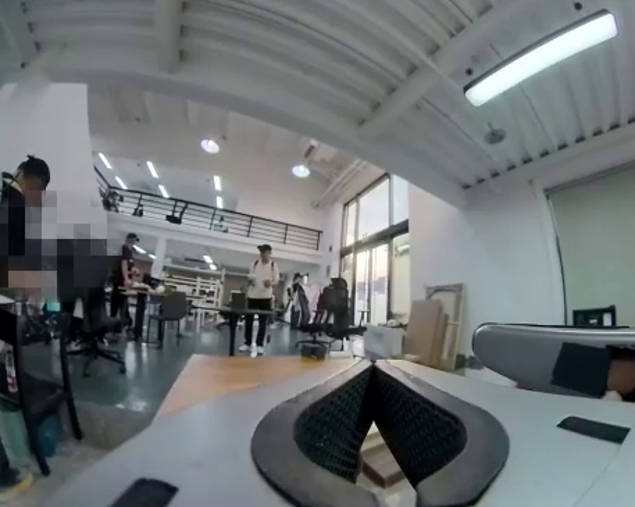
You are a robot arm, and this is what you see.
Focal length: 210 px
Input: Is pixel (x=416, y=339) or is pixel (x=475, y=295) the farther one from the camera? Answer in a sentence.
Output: For pixel (x=416, y=339) versus pixel (x=475, y=295), the deeper object is pixel (x=416, y=339).
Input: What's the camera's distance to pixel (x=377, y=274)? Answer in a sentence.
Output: The camera is separated from pixel (x=377, y=274) by 16.8ft.
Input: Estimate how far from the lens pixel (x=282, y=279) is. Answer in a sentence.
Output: Looking through the camera, pixel (x=282, y=279) is about 26.7ft away.
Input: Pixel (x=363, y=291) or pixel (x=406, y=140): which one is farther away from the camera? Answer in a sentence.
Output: Out of pixel (x=363, y=291) and pixel (x=406, y=140), the one further from the camera is pixel (x=363, y=291).
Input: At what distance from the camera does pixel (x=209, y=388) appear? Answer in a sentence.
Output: The distance between the camera and pixel (x=209, y=388) comes out to 2.5ft.
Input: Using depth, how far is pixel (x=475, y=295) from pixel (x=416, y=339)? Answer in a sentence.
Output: Going straight from pixel (x=475, y=295) to pixel (x=416, y=339) covers 3.8ft.
